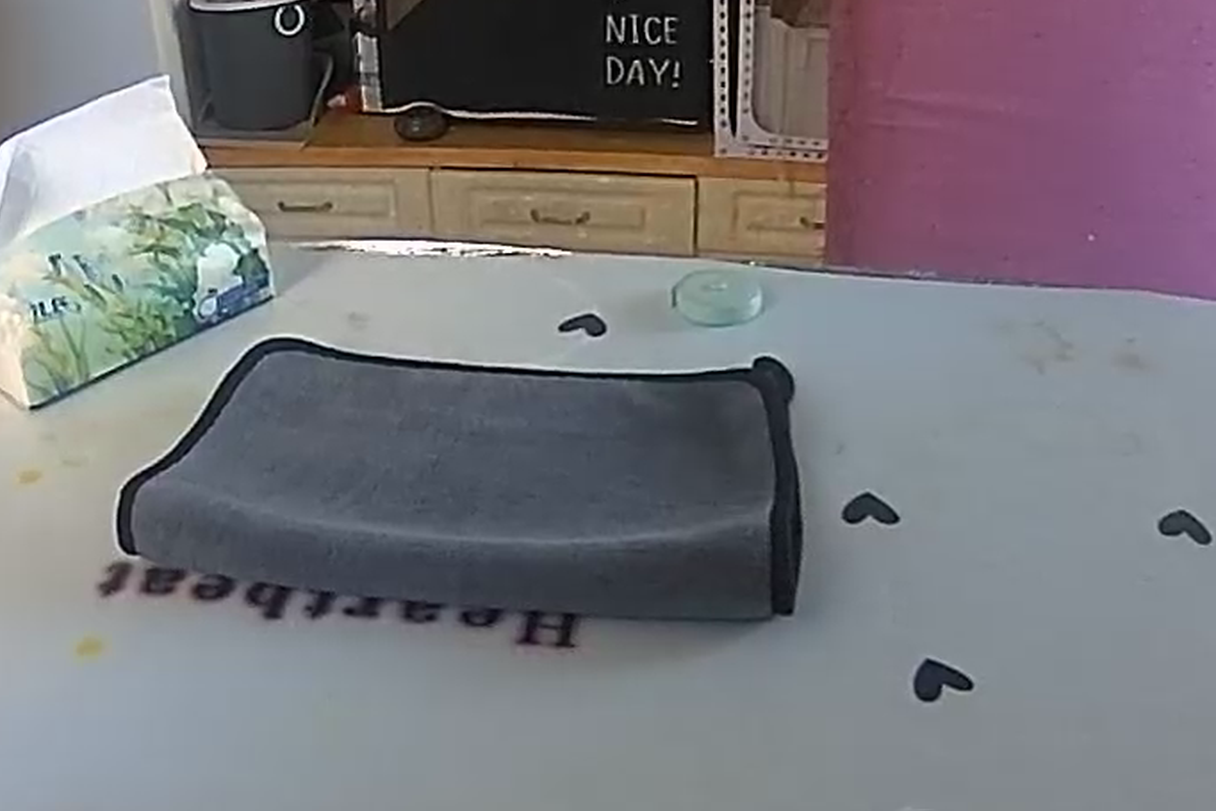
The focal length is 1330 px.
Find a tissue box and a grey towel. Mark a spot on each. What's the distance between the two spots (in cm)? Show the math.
Tissue box: pixel (163, 262), depth ≈ 75.5 cm
Grey towel: pixel (649, 496), depth ≈ 60.9 cm
Offset in the image plane ≈ 29.4 cm
Depth offset = 75.5 - 60.9 = 14.6 cm
Total distance = √(offset in the image plane² + depth offset²) = √(29.4² + 14.6²) = 32.8 cm
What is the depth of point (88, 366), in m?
0.74
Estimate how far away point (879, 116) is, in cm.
189.8
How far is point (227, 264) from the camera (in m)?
0.79
